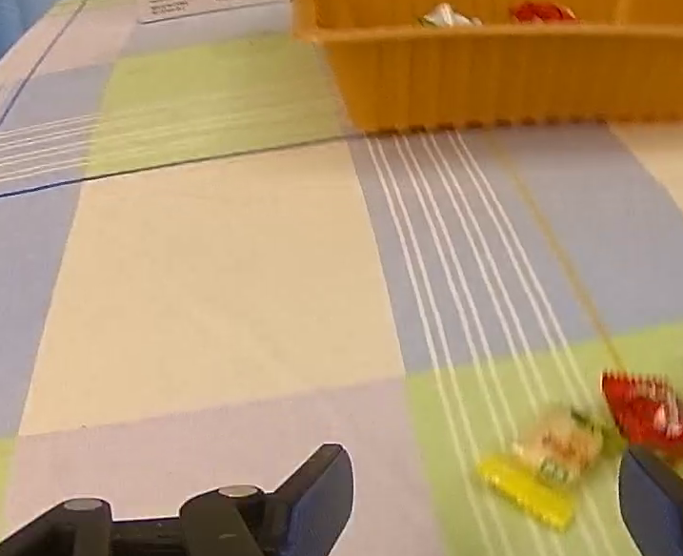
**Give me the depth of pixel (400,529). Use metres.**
0.199 metres

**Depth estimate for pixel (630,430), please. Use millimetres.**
202 millimetres

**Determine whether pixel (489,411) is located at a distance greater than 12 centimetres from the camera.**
Yes

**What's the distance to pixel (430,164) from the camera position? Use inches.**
14.0 inches

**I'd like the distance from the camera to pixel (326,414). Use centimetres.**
23.7 centimetres

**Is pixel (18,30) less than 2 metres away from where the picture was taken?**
Yes

